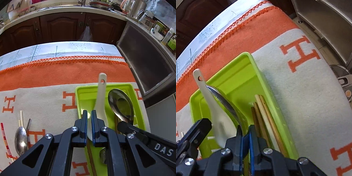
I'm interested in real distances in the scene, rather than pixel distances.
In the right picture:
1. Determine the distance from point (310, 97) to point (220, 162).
116 mm
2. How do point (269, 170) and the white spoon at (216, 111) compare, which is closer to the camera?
point (269, 170)
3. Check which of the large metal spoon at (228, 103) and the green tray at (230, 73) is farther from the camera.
the green tray
